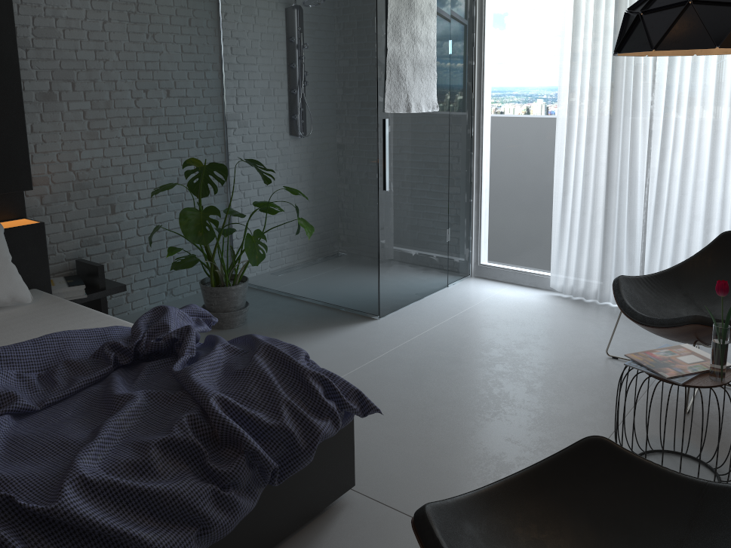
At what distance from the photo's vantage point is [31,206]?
381 centimetres

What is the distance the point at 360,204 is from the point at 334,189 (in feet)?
0.75

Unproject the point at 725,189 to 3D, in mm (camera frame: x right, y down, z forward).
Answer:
(2119, -497, 3894)

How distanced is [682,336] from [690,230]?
1.27 metres

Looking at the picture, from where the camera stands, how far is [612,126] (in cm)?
418

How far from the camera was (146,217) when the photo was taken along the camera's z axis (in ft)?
14.5

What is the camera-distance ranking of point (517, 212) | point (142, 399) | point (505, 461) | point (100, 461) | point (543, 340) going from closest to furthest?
point (100, 461) < point (142, 399) < point (505, 461) < point (543, 340) < point (517, 212)

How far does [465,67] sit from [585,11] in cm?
90

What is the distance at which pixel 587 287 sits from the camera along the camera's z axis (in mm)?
4557

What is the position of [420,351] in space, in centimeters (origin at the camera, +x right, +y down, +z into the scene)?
(31, 43, 379)

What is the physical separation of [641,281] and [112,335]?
265cm

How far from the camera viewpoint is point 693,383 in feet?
7.78

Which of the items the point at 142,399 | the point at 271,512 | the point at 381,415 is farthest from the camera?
the point at 381,415

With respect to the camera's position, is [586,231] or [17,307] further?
[586,231]

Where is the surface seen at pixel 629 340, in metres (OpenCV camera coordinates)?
(1.53, 0.38, 3.91)

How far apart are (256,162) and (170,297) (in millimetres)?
1313

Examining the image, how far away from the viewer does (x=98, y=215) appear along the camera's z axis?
4.15m

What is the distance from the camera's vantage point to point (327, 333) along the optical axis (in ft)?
13.4

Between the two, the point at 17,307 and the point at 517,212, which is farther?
the point at 517,212

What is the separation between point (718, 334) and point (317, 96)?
109 inches

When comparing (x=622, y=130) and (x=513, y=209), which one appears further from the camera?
(x=513, y=209)

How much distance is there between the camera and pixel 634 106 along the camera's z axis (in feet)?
13.4

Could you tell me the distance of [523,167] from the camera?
4.79m
